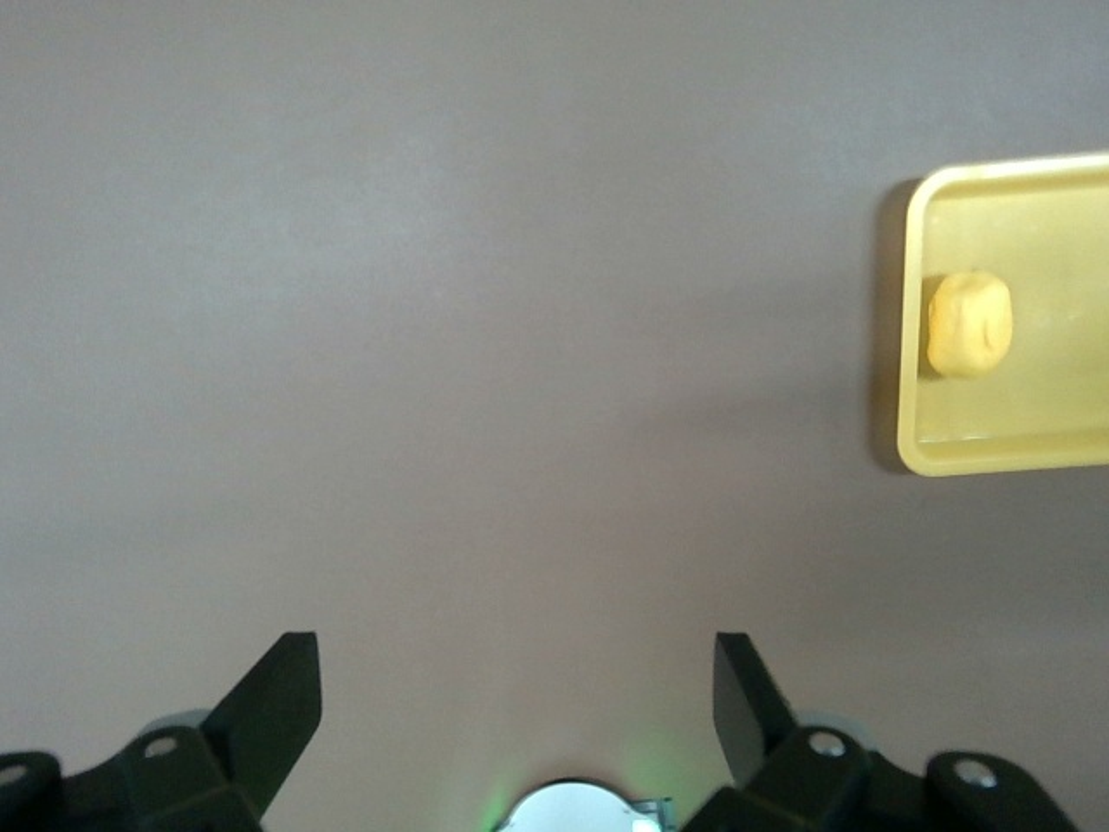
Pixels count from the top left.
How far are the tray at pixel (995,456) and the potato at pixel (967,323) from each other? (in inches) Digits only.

5.2

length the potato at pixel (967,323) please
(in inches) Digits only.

3.5

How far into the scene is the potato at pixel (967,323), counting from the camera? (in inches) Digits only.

21.4

